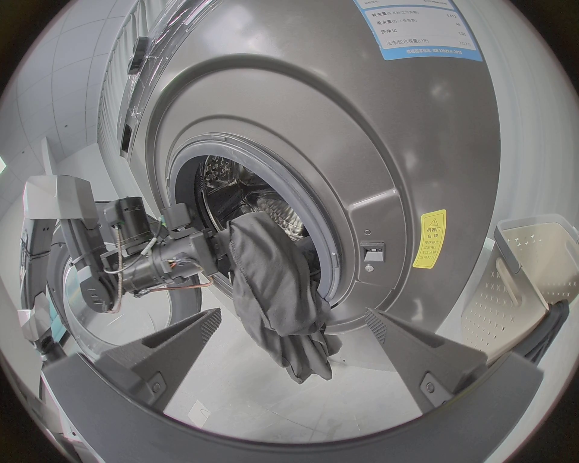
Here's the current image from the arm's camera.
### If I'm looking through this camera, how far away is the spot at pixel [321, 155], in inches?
4 inches.

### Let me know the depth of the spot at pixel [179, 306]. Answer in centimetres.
Looks like 32 centimetres.

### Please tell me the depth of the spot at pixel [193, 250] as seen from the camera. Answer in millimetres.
About 150 millimetres.

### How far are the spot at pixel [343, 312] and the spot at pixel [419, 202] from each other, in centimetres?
19 centimetres

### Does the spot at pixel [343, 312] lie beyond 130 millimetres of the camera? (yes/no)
Yes.

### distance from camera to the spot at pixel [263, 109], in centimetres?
10 centimetres or so.

